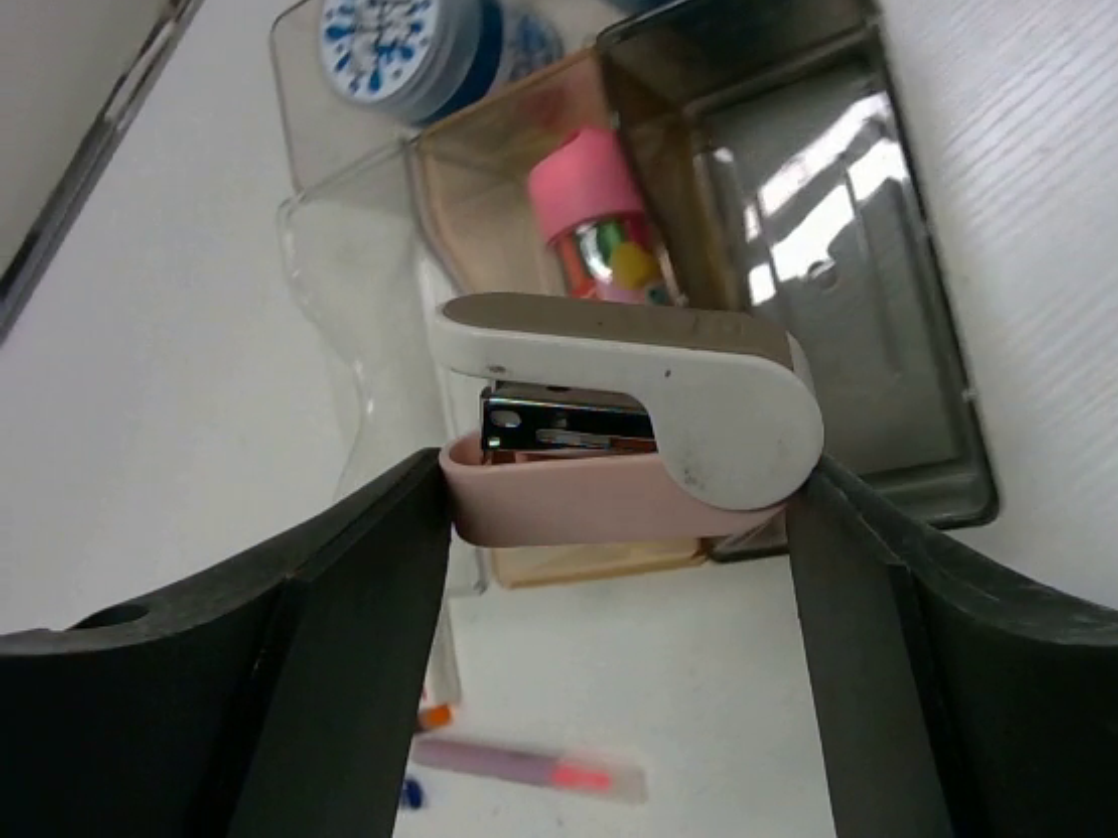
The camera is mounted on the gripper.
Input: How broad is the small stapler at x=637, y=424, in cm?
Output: 5.6
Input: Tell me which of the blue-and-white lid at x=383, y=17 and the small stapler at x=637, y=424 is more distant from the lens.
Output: blue-and-white lid
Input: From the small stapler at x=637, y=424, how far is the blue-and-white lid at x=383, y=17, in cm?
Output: 21.5
